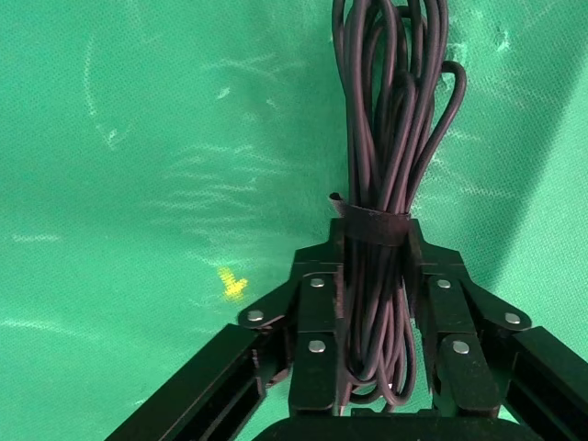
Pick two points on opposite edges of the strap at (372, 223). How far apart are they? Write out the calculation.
True span ≈ 2.6 cm
Endpoints: (339, 214), (407, 233)
Span in pixels = √((407 - 339)² + (233 - 214)²) = 71 px
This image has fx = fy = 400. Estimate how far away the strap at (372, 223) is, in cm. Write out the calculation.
Distance = focal length × true span / span in pixels = 400 × 2.6 / 71 = 14.6 cm
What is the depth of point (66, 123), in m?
0.155
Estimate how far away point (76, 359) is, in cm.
17.9
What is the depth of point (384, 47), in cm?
15.1
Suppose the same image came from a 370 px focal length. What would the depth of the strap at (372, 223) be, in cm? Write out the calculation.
Distance = focal length × true span / span in pixels = 370 × 2.6 / 71 = 13.5 cm
